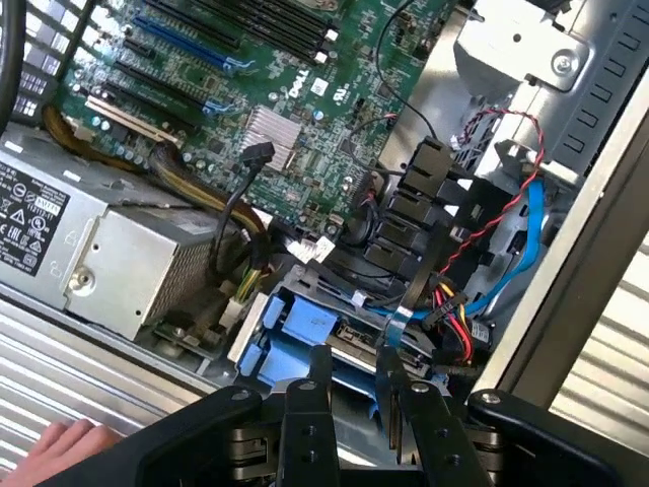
Question: Which has the larger depth value, the blue plastic drive cage at [304, 327] or the disk at [343, 374]?
Answer: The disk

Question: Which has the larger depth value, the spot at pixel [475, 254] or the spot at pixel [152, 118]?
Answer: The spot at pixel [152, 118]

Question: Which has the larger depth value, the spot at pixel [561, 22] or the spot at pixel [337, 220]?
Answer: The spot at pixel [337, 220]

Question: Which has the larger depth value, the spot at pixel [110, 212] or the spot at pixel [475, 178]?
Answer: The spot at pixel [475, 178]

Question: What depth would a depth sensor at the camera report for the spot at pixel [514, 103] in cm?
Answer: 27.9 centimeters

Question: Can you estimate how far the disk at [343, 374] is from the blue plastic drive cage at [304, 327] in cm?
Answer: 5.9 centimeters

